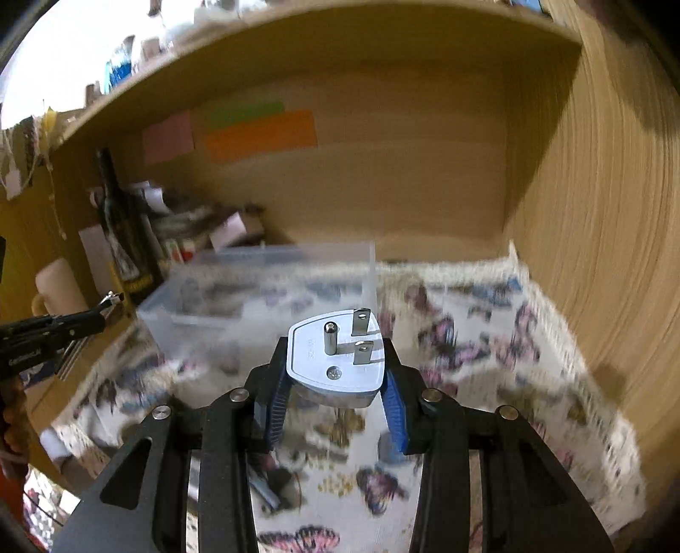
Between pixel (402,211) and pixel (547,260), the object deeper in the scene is pixel (402,211).
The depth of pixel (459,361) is 9 inches.
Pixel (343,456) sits 7 inches from the camera.
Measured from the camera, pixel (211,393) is 9 inches away.
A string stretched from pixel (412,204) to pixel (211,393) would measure 15 inches.
